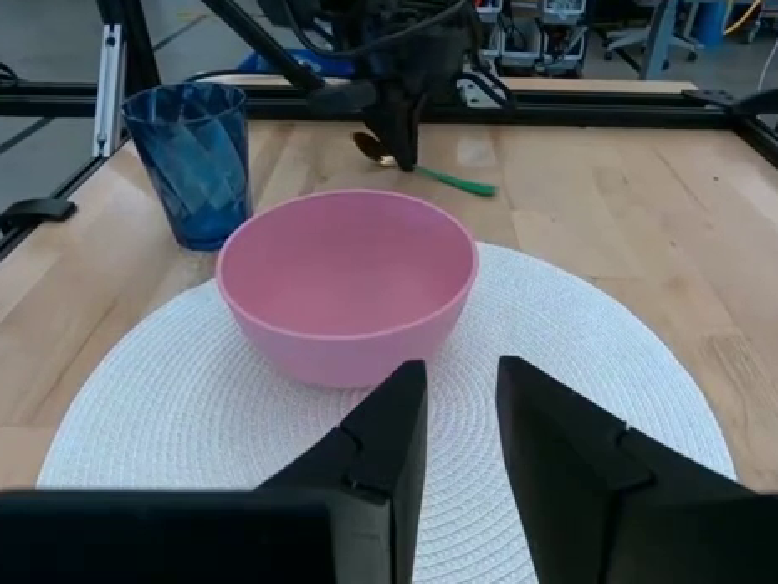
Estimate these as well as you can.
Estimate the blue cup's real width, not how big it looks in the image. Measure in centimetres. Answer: About 7.1 centimetres.
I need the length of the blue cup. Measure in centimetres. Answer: Best guess, 13.1 centimetres.
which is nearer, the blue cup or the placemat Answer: That's the placemat.
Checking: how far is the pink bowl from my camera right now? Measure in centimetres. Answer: Approximately 38.7 centimetres.
